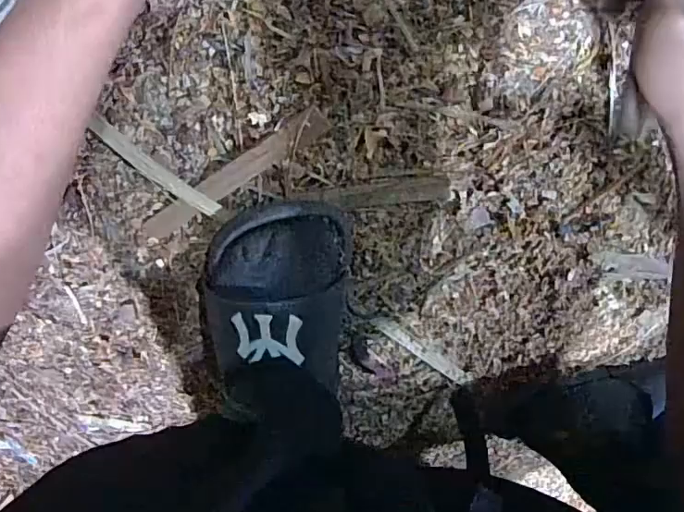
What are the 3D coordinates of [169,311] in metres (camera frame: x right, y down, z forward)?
(-0.152, 0.052, 0.488)

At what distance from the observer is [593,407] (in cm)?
51.7

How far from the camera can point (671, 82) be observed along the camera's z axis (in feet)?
0.738

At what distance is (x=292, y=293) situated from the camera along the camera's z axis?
417 mm

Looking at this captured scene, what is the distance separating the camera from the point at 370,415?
22.65 inches

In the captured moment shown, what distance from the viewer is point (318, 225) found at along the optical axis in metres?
0.410

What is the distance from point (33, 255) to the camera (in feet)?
0.783

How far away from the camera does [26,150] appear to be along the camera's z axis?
8.11 inches

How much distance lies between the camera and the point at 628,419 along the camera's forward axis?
49.8cm

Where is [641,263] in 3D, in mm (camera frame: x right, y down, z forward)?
(272, 15, 470)

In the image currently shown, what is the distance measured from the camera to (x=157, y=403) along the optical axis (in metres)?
0.560

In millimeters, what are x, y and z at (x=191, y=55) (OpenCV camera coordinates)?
(-102, -132, 354)
